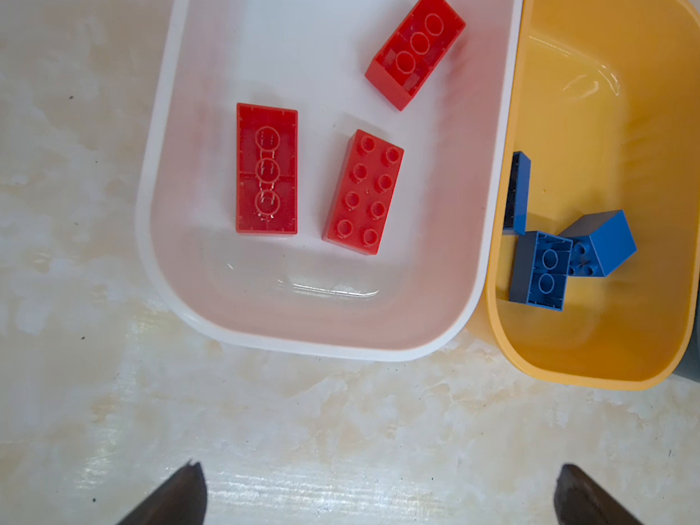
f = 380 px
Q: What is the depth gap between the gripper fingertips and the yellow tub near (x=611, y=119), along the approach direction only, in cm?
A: 26.6 cm.
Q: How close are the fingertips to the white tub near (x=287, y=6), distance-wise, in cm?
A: 24.7 cm.
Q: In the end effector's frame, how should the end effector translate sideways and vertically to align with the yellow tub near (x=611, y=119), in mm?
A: Right: 195 mm; up: 49 mm.
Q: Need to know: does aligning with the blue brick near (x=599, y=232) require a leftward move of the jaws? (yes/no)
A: No.
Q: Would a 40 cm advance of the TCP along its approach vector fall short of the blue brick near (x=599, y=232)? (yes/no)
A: No.
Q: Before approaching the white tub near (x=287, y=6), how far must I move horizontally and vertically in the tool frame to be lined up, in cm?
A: Left: 5.3 cm; up: 11.6 cm.
